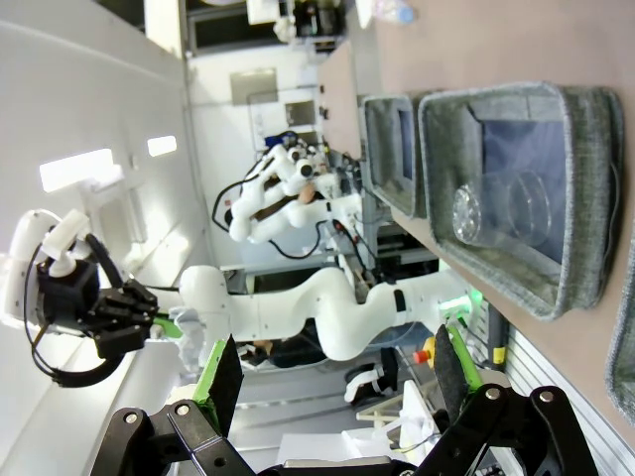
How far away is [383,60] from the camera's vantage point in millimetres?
831

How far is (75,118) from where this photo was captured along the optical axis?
216.7cm

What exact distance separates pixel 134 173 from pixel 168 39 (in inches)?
124.16

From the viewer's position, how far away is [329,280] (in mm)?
898

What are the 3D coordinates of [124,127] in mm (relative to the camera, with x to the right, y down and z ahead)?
(-1846, -1123, 3042)

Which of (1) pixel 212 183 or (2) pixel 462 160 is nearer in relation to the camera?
(2) pixel 462 160

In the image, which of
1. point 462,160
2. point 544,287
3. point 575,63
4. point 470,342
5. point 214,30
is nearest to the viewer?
point 575,63

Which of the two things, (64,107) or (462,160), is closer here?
(462,160)

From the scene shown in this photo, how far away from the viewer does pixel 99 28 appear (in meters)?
2.410

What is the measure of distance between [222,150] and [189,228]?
1.550 metres

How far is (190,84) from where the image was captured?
5.302 meters

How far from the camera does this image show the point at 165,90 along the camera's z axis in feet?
13.946

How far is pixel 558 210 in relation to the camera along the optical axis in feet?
1.120

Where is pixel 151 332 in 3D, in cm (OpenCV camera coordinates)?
(-18.8, 10.0, 37.8)

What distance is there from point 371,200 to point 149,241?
246.1cm

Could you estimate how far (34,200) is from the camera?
167.4cm

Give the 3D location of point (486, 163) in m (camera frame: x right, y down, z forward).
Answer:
(0.243, -0.117, 0.476)

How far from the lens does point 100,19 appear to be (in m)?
2.399

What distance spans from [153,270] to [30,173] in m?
1.855

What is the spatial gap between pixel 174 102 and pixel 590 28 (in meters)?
5.297

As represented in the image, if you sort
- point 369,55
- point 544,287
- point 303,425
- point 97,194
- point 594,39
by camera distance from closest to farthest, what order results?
1. point 594,39
2. point 544,287
3. point 369,55
4. point 97,194
5. point 303,425

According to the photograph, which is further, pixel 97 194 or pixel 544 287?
pixel 97 194

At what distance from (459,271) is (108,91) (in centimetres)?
330.0
